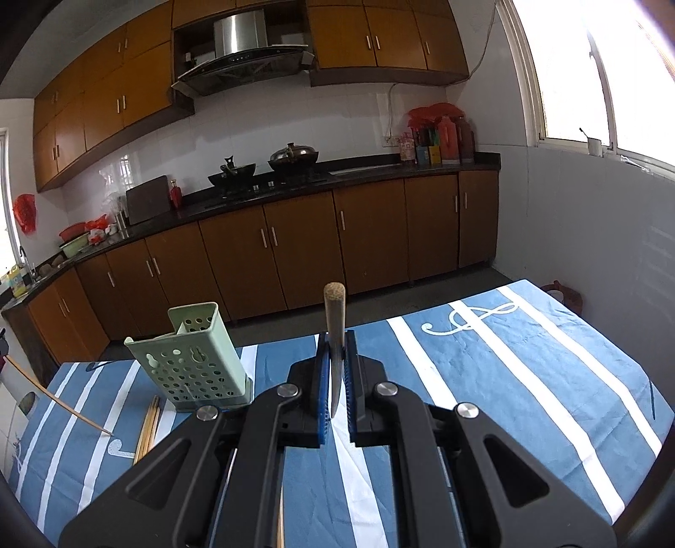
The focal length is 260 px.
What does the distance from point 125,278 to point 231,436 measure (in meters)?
1.810

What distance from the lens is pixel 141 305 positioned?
1368 mm

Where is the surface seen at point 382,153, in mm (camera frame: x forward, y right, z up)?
(1827, 340, 919)

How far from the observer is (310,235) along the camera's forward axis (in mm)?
1415

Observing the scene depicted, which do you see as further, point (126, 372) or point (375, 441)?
point (126, 372)

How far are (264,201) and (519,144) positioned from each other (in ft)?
5.174

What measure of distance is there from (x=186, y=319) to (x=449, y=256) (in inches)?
64.87

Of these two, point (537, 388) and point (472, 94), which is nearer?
point (537, 388)

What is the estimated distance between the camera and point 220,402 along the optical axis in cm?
30.4

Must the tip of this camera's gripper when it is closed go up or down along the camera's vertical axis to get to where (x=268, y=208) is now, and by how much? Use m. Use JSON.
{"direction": "up", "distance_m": 0.382}

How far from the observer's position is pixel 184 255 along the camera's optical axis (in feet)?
4.299

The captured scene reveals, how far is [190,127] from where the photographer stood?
1.483 metres

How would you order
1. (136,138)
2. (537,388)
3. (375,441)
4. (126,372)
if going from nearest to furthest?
(375,441) → (537,388) → (126,372) → (136,138)

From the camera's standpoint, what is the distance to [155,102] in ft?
3.454

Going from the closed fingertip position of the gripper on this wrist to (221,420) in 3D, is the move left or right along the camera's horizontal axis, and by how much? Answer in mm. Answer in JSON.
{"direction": "left", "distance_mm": 33}

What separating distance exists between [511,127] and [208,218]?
1.911 metres

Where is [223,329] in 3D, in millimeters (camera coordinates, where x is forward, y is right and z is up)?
(297, -141, -68)

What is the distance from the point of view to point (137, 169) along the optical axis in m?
1.496

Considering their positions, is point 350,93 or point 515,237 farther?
point 350,93

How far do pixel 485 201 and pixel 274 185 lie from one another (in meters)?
1.372

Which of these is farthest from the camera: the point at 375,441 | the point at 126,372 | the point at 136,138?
the point at 136,138

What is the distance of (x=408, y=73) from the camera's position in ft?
4.431

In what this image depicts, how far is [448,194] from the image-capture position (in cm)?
144.9

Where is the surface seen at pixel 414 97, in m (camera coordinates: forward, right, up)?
(1.672, 0.615, 1.410)

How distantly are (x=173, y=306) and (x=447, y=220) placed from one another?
6.000 ft

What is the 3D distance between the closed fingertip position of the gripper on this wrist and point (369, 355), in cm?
27.6

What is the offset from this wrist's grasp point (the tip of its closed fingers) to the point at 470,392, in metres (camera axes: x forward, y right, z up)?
(0.156, 0.174, -0.119)
